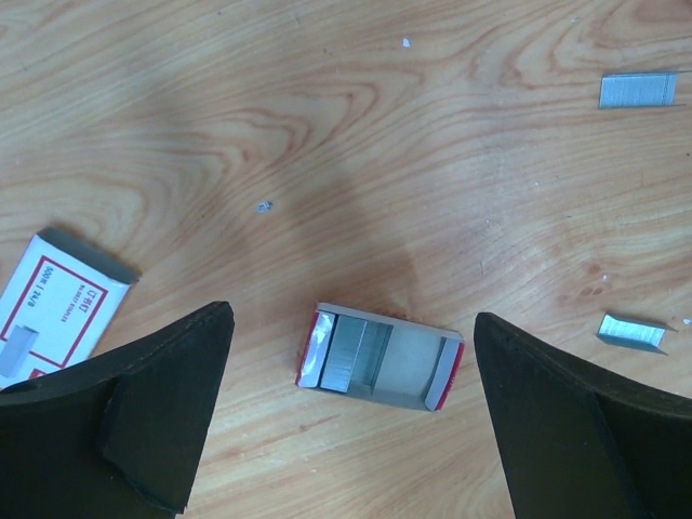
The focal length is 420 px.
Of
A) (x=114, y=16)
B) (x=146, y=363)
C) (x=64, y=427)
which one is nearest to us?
(x=64, y=427)

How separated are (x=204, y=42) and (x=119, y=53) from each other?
0.032 meters

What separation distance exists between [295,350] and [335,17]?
137mm

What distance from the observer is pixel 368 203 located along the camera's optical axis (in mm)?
175

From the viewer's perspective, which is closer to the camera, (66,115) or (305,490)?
(66,115)

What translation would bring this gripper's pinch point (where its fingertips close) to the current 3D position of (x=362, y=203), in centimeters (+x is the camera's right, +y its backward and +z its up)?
(0.5, -2.6, 4.3)

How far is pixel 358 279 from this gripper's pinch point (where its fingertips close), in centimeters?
3.7

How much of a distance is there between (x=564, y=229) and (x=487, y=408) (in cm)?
9.3

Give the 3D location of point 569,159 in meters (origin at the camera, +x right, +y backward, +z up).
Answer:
(0.091, -0.175, 0.043)

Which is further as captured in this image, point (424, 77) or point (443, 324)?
point (443, 324)

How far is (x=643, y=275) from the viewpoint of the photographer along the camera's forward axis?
0.633ft

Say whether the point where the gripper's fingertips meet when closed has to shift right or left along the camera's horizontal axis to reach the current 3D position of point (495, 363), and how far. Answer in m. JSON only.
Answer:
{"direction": "right", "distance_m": 0.043}

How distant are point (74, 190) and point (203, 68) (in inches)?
2.80

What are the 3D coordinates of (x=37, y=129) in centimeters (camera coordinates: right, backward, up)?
(-12.0, -15.9, 5.1)

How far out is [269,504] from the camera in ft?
0.708

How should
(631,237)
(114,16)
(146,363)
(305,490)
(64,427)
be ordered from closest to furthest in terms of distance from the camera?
1. (64,427)
2. (146,363)
3. (114,16)
4. (631,237)
5. (305,490)

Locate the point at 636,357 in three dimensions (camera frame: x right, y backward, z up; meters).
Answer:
(0.139, -0.205, -0.046)

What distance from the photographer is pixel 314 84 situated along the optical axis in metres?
0.161

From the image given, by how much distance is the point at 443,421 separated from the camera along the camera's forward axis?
0.208 meters

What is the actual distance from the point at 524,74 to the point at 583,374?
0.414 feet

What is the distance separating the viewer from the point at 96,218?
0.170m

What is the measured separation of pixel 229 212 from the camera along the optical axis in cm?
17.3

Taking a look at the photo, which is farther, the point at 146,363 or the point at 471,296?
the point at 471,296

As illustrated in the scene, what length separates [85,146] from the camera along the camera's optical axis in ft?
0.531

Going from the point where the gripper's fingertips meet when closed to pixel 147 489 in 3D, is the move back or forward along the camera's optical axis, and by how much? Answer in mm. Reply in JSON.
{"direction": "back", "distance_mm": 57}

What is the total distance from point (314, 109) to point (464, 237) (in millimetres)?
82

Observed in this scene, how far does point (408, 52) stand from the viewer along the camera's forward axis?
160 mm
